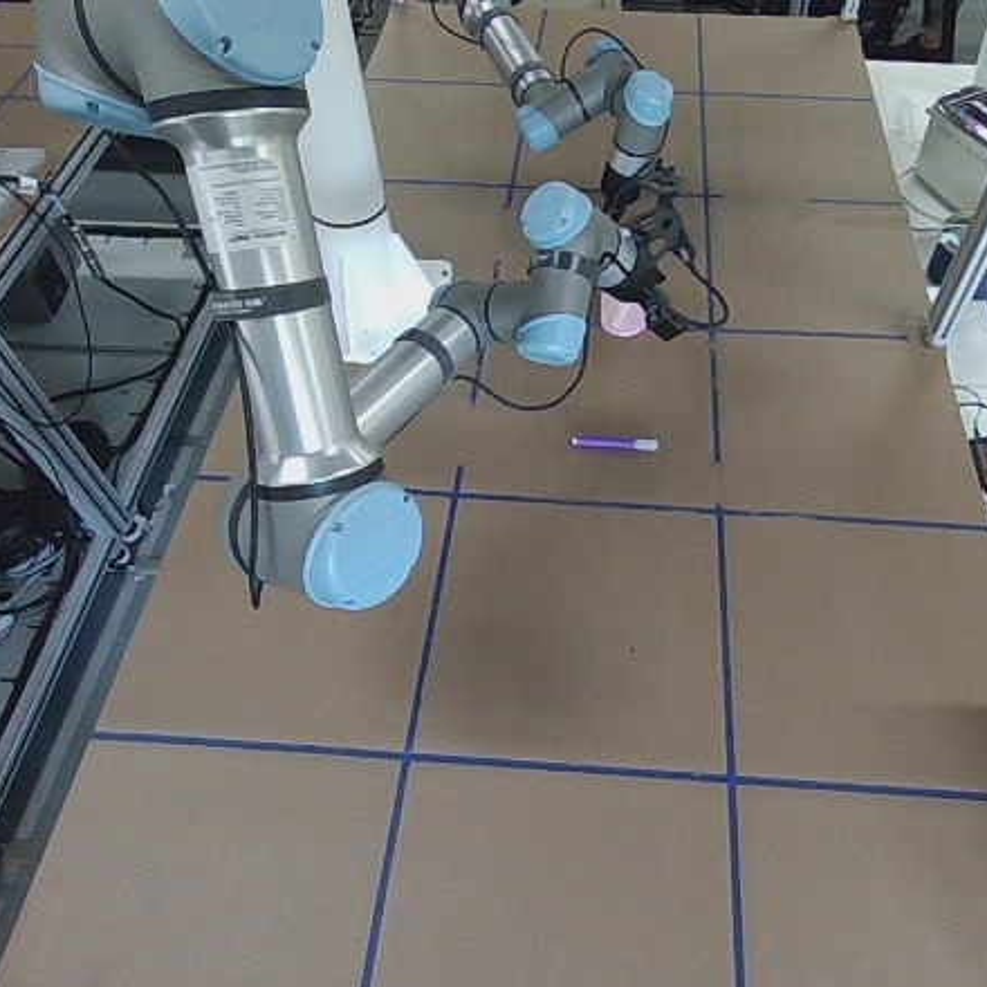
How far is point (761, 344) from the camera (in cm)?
145.5
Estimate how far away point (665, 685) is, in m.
1.084
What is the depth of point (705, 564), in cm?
118.9
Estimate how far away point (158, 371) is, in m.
2.400
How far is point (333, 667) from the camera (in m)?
1.096
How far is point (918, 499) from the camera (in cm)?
125.9
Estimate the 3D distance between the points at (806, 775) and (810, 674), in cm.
13.8
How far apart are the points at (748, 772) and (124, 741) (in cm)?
77.7
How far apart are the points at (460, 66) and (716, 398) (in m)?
1.207
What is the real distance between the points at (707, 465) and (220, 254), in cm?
82.9
